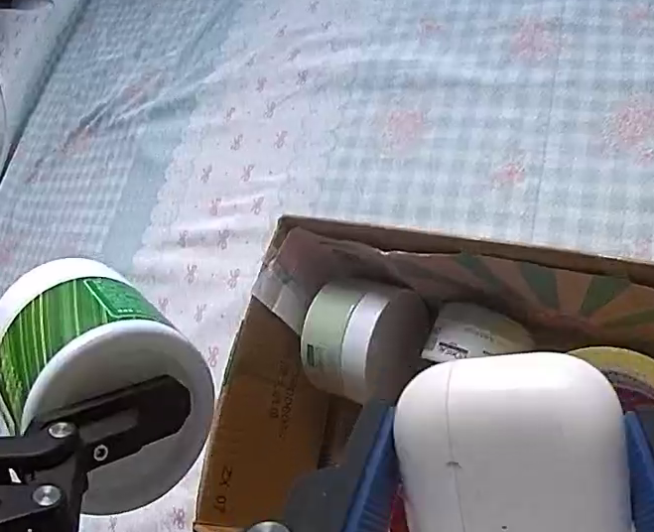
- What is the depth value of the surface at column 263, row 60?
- 548 millimetres
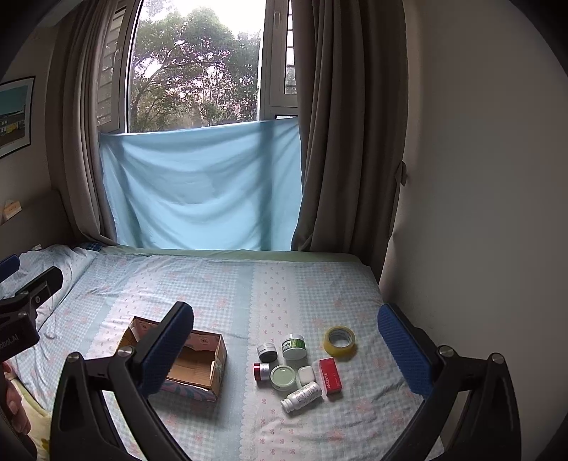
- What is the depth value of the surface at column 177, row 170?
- 1052 millimetres
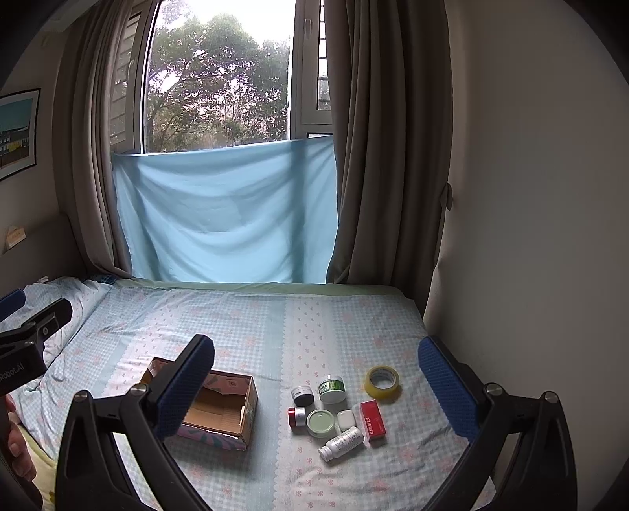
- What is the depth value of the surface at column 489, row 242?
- 643 millimetres
